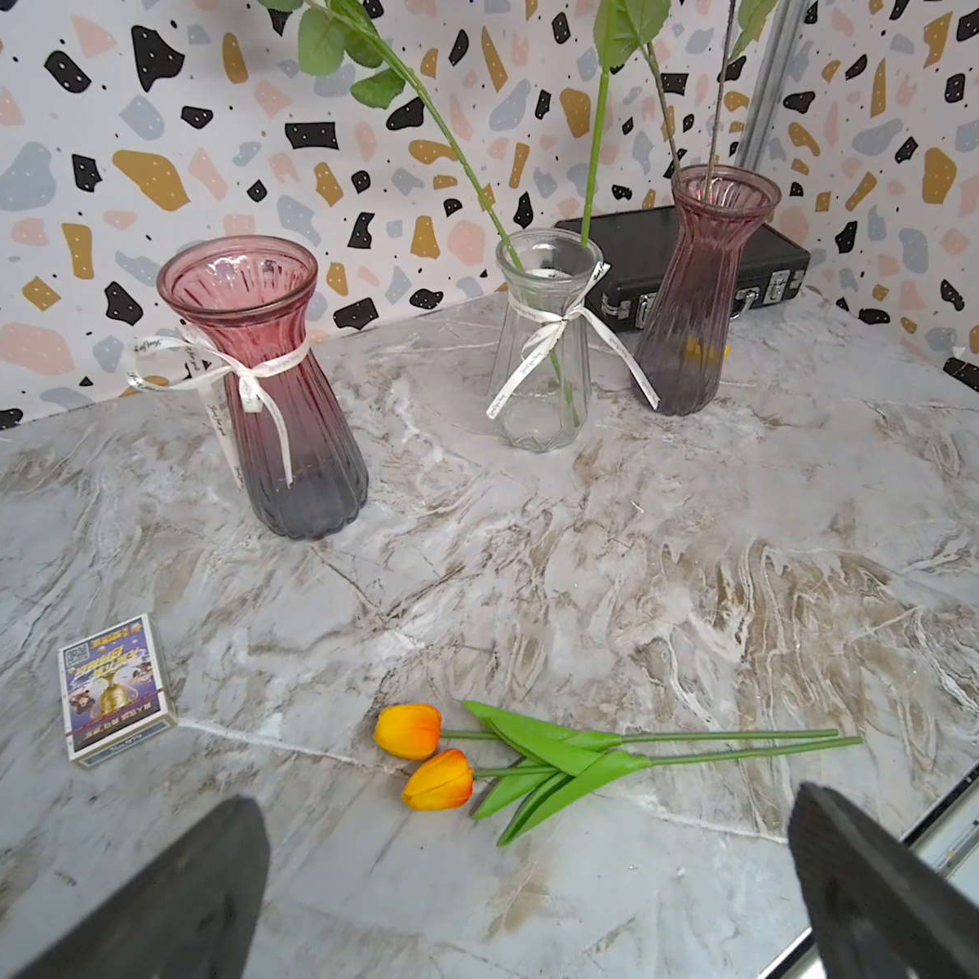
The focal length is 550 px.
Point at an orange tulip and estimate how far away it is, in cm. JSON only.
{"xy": [443, 780], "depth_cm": 34.6}
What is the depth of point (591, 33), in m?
0.666
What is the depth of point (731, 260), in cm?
51.3
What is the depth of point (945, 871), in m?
0.354
